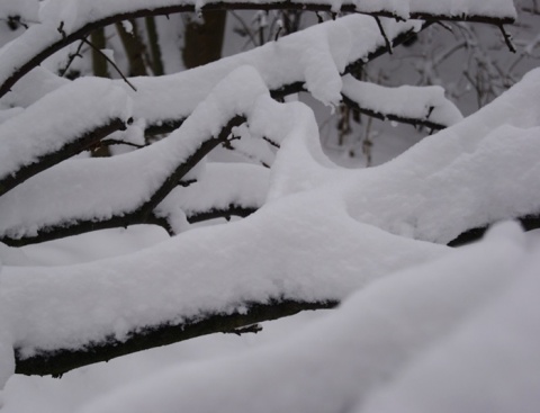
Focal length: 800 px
Query: Tell me the distance from the viewpoint to the snow-covered log at (402,104). Answer in feet. Round it.
Result: 8ft.
Query: How far are the spot at (459,187) and the bare branch at (159,335) from each other, in feet? Round it.
Result: 2ft.
Query: Quick one: the spot at (421,12) or the bare branch at (159,335), which is farther out from the camera?
Result: The spot at (421,12).
Query: Please tell me the depth of the spot at (155,89) as seen from the camera. Answer in feet. Round it.
Result: 8ft.
